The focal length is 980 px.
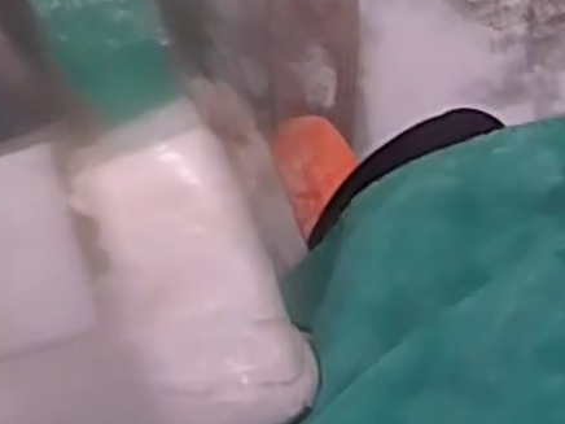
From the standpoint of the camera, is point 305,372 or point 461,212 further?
point 461,212

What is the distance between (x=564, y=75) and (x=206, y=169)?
809 mm

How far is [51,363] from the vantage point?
1266 mm

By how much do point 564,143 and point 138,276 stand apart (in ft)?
0.787

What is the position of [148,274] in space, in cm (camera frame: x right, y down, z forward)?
(-6.6, 3.1, 48.6)

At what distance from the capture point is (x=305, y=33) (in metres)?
1.043

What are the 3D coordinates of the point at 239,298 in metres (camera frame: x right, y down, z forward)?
(-0.021, 0.042, 0.473)

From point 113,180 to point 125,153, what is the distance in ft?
0.048

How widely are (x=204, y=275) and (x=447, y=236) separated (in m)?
0.142

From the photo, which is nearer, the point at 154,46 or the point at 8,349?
the point at 154,46

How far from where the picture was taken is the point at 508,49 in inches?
46.38

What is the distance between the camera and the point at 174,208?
47.7cm

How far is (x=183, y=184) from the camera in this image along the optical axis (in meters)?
0.475

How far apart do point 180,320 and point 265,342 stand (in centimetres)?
4.3

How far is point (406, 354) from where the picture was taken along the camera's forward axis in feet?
1.558

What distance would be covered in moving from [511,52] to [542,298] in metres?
0.722

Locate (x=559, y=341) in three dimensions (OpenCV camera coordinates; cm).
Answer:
(14.0, 6.6, 49.1)

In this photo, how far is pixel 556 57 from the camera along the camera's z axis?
1176 mm

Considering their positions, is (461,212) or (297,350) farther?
(461,212)

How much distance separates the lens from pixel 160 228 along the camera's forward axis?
18.95 inches

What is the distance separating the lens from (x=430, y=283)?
1.690 feet
